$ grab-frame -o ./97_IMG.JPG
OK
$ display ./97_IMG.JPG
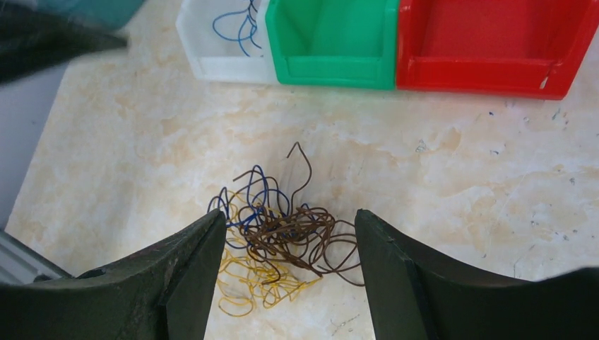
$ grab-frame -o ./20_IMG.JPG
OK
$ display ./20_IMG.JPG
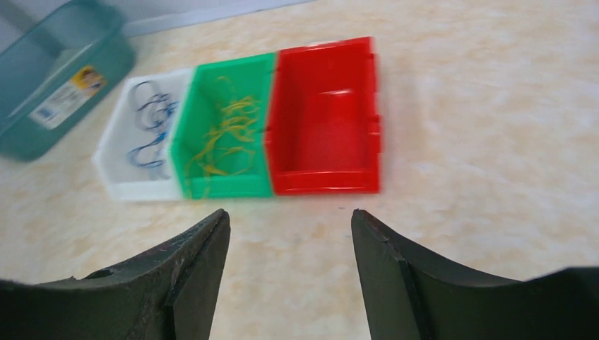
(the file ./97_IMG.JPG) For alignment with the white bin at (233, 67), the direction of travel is left.
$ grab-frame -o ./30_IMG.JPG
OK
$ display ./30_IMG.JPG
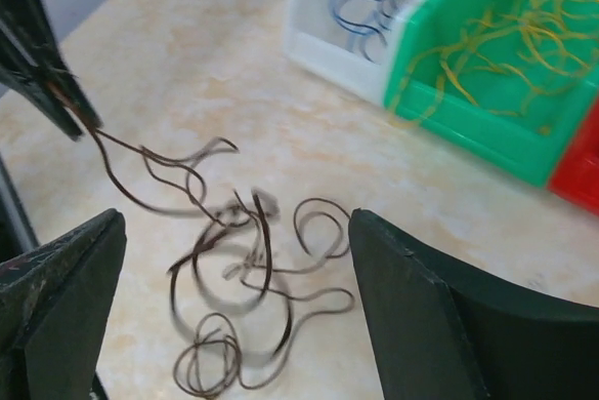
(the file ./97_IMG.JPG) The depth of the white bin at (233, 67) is 0.340 m.
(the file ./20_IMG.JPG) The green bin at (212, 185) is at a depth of 0.368 m.
